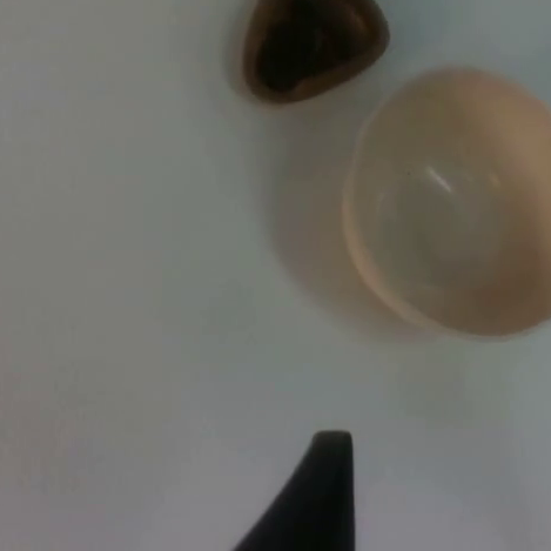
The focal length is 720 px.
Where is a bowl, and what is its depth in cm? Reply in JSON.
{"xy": [469, 205], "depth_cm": 43.6}
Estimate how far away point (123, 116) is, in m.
0.376
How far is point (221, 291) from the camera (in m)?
0.377
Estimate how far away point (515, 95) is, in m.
0.391
